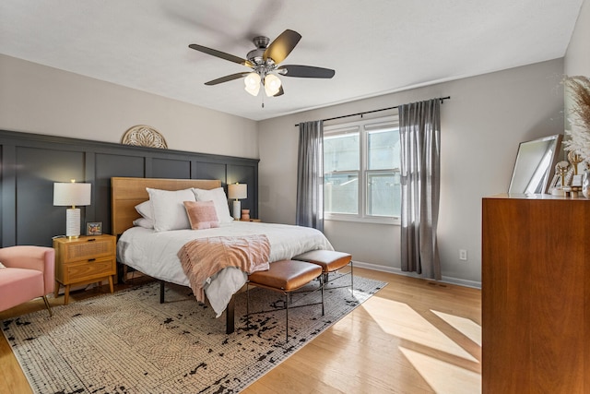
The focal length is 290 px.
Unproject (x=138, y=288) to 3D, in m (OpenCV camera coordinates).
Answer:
(-1.87, 1.09, 3.43)

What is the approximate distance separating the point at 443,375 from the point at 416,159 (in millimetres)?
2591

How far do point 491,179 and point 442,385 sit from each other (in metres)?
2.51

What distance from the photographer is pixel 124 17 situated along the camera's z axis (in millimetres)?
2275

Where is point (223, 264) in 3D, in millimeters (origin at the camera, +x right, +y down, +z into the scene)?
(-578, 545, 2328)

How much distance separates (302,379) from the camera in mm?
1812

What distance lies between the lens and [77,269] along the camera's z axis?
299 cm

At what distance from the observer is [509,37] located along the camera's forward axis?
8.39 ft

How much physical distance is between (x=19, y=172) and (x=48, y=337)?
180 cm

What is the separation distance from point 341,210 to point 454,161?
176cm

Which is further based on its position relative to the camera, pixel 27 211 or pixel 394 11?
pixel 27 211

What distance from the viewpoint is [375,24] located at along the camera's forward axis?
2369mm

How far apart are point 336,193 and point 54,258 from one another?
3.63 m

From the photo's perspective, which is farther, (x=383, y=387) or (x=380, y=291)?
(x=380, y=291)

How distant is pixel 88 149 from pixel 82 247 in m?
1.22

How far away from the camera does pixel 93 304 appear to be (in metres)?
2.94

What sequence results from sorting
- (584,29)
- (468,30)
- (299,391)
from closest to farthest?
(299,391), (584,29), (468,30)

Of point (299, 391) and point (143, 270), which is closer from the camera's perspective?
point (299, 391)

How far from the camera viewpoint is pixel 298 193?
4.92 m

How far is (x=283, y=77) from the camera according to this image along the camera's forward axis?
3.54m

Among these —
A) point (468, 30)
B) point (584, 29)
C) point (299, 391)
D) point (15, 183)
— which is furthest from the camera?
point (15, 183)

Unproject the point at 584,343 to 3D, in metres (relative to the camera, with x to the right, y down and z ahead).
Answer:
(0.96, 0.48, 0.95)

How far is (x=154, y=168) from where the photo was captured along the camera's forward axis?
13.5 ft
